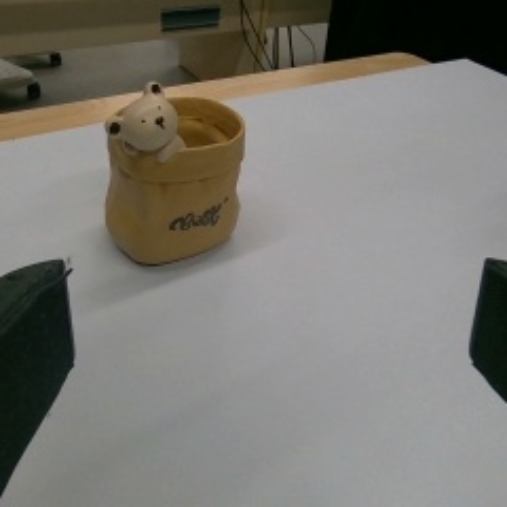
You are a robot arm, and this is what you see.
Query: gripper aperture needed for the yellow sack-shaped pot, in centimeters? Roughly is fine. Write numbers in words.
Result: Seven centimetres.
Query: Depth of the yellow sack-shaped pot from the viewer, in centimeters? Roughly is fine. Write numbers in words.
Result: Twenty-five centimetres.
